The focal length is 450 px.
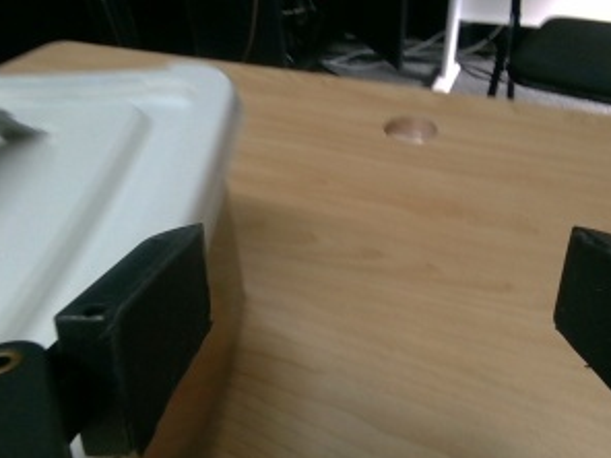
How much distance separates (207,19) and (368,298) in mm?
1442

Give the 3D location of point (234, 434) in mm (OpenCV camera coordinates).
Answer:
(-35, 102, 223)

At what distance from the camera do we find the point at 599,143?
0.37 metres

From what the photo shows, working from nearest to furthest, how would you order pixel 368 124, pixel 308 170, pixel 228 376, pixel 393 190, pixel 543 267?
1. pixel 228 376
2. pixel 543 267
3. pixel 393 190
4. pixel 308 170
5. pixel 368 124

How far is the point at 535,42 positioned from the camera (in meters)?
0.99

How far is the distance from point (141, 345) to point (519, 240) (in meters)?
0.28

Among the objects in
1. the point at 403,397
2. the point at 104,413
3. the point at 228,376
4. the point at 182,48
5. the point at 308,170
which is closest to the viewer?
the point at 104,413

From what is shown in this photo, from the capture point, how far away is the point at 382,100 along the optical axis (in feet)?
1.51

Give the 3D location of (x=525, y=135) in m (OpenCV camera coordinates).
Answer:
(0.199, -0.085, 0.390)

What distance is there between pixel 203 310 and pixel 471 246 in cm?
24.4

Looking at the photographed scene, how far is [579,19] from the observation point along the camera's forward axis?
1074 mm

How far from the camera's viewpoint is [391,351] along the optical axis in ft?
0.81

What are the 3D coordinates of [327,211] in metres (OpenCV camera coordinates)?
(0.017, -0.013, 0.340)

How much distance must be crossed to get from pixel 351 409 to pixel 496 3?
69.57 inches

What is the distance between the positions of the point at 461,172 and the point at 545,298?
0.13 meters

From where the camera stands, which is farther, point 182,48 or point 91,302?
point 182,48

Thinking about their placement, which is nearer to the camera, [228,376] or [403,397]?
[403,397]

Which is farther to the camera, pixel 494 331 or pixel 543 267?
pixel 543 267

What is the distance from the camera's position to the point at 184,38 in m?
1.58

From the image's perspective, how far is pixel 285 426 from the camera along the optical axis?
0.732 ft

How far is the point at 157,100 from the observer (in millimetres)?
224

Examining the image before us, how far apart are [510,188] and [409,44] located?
6.339 feet

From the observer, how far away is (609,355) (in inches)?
3.08
